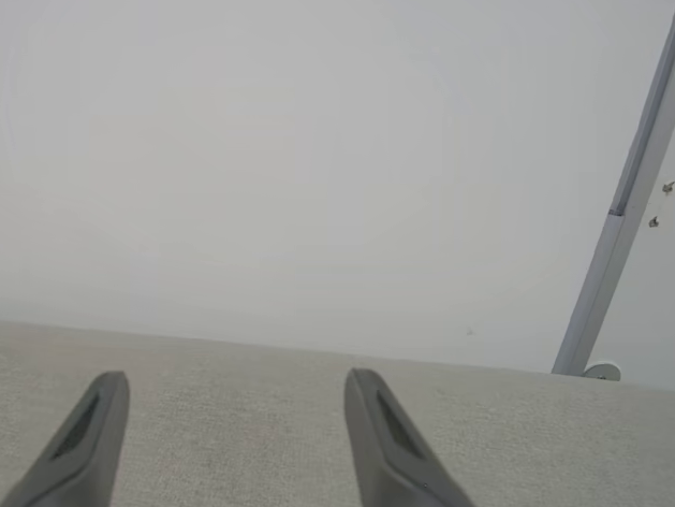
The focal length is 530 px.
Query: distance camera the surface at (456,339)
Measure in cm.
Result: It's roughly 65.8 cm from the lens.
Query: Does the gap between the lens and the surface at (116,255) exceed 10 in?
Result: Yes
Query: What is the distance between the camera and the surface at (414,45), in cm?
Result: I'd estimate 55.9 cm.
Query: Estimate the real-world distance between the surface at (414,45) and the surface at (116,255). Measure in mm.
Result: Around 383 mm, point to point.
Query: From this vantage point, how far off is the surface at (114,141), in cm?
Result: Roughly 56.3 cm.
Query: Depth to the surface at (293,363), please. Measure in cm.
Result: Estimated at 44.4 cm.
